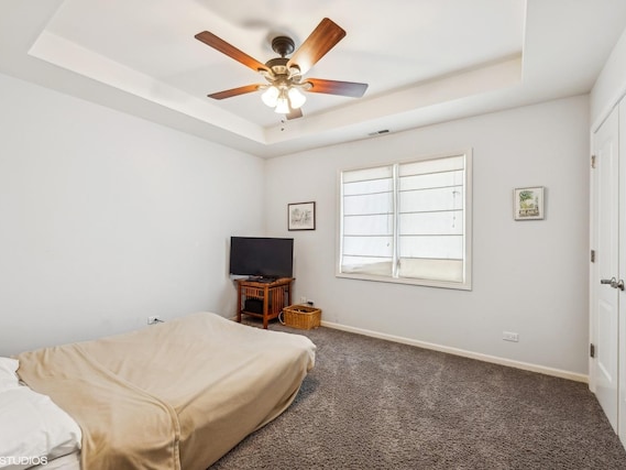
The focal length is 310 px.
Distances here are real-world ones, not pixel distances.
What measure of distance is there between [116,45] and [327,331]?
372 cm

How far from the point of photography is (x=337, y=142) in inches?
167

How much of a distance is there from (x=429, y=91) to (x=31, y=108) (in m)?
3.64

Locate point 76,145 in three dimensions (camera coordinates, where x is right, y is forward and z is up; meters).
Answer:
(-2.27, 2.91, 0.85)

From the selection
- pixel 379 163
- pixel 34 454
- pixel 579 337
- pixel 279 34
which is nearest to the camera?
pixel 34 454

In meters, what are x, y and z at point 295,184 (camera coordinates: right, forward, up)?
(-0.27, 4.72, 0.78)

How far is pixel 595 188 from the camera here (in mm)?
2507

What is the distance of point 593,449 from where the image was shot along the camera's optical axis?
1.88 meters

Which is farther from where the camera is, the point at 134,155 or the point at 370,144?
the point at 370,144

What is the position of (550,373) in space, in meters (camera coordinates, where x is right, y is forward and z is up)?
(2.20, 2.87, -1.29)

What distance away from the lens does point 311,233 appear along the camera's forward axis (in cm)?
455

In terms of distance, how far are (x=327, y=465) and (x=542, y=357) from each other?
2421mm

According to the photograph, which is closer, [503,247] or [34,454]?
[34,454]

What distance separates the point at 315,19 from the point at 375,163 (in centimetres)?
208

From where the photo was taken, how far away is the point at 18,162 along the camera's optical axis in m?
2.56

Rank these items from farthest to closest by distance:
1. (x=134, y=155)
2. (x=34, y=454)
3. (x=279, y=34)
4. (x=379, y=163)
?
(x=379, y=163) > (x=134, y=155) > (x=279, y=34) > (x=34, y=454)

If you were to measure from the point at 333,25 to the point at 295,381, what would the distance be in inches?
92.5

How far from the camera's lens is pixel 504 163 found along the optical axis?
313 cm

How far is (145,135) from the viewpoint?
136 inches

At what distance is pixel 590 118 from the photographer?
2.72 m

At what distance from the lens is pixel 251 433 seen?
1.94 meters

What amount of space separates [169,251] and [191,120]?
1564 mm

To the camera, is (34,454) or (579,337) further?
(579,337)
